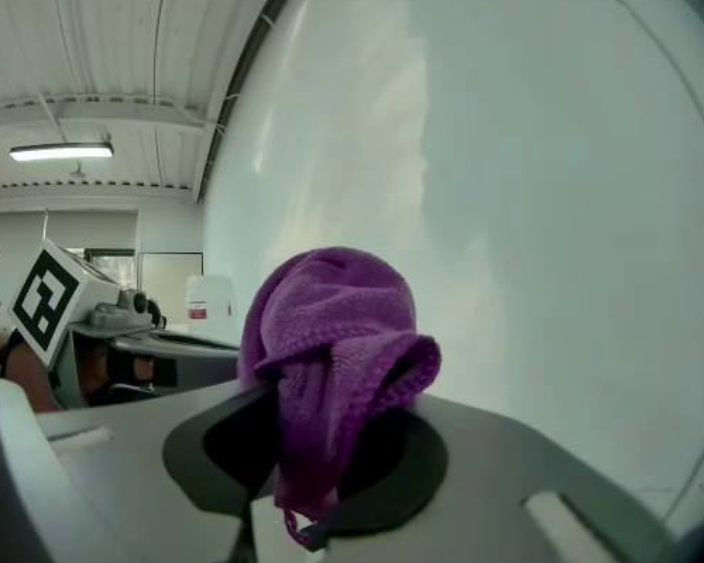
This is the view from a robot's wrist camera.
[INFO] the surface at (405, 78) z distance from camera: 0.261 metres
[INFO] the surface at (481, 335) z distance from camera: 0.233 metres
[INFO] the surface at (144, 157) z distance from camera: 1.823 metres
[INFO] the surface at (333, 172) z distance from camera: 0.413 metres
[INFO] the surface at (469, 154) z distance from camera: 0.223 metres
